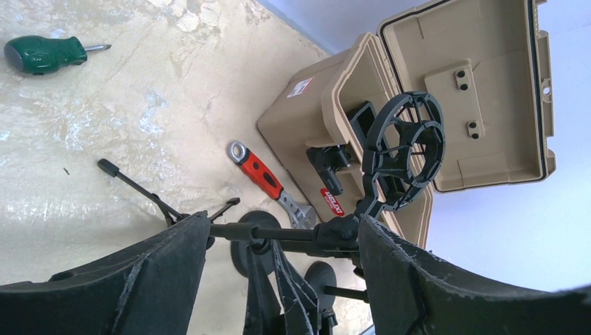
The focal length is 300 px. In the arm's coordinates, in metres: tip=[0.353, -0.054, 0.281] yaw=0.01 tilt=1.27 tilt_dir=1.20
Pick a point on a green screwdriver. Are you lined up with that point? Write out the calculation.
Green screwdriver: pixel (42, 54)
Spot straight below the gripper: (89, 231)
Offset right in the picture ~ -0.072 m
Offset up in the picture ~ 0.154 m
Picture right, in the arm's axes = (cos(yaw), sin(yaw)) = (cos(0.01), sin(0.01)) = (1.000, 0.010)
Picture up, in the arm's axes = (-sin(yaw), cos(yaw)) = (-0.010, 1.000)
Move = offset right * picture right + offset up * picture up = -0.072 * (1.000, 0.010) + 0.154 * (-0.010, 1.000) = (-0.074, 0.153) m
Goal = tip + move = (0.353, -0.054) + (-0.074, 0.153) = (0.279, 0.099) m
Distance to move = sqrt((-0.074)**2 + 0.153**2) = 0.170 m
Lined up (within 0.02 m)? 0.170 >= 0.02, so no
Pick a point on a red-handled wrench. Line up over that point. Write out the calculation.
Red-handled wrench: pixel (261, 175)
Spot straight below the gripper: (89, 231)
Offset right in the picture ~ 0.232 m
Offset up in the picture ~ 0.102 m
Picture right, in the arm's axes = (cos(yaw), sin(yaw)) = (cos(0.01), sin(0.01)) = (1.000, 0.010)
Picture up, in the arm's axes = (-sin(yaw), cos(yaw)) = (-0.010, 1.000)
Move = offset right * picture right + offset up * picture up = 0.232 * (1.000, 0.010) + 0.102 * (-0.010, 1.000) = (0.231, 0.104) m
Goal = tip + move = (0.353, -0.054) + (0.231, 0.104) = (0.584, 0.050) m
Distance to move = sqrt(0.231**2 + 0.104**2) = 0.253 m
Already lined up (within 0.02 m)? 0.253 >= 0.02, so no
